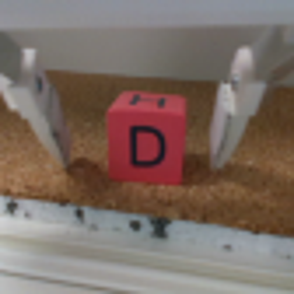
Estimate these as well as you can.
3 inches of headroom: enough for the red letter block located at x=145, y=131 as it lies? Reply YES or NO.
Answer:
YES
